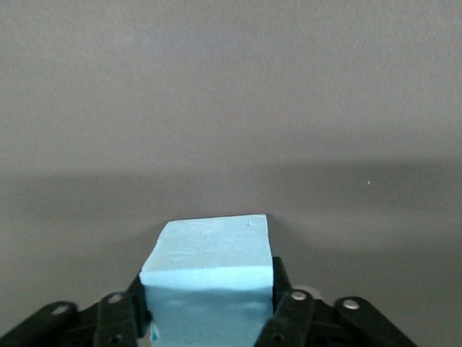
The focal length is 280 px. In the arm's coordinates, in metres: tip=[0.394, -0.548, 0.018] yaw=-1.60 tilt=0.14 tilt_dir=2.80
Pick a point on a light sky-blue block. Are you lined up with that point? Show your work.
Light sky-blue block: pixel (206, 275)
Going straight down, the gripper lands at: (215, 282)
Error right in the picture: about 0.000 m
Error up in the picture: about 0.027 m
Picture right, in the arm's axes = (cos(yaw), sin(yaw)) = (cos(-1.60), sin(-1.60)) = (-0.029, -1.000)
Picture up, in the arm's axes = (-sin(yaw), cos(yaw)) = (1.000, -0.029)
Move = error right * picture right + error up * picture up = 0.000 * (-0.029, -1.000) + 0.027 * (1.000, -0.029) = (0.027, -0.001) m
New position = tip + move = (0.394, -0.548) + (0.027, -0.001) = (0.421, -0.549) m
Length of the move = sqrt(0.027^2 + (-0.001)^2) = 0.027 m
Lined up (within 0.02 m)? 0.027 >= 0.02, so no
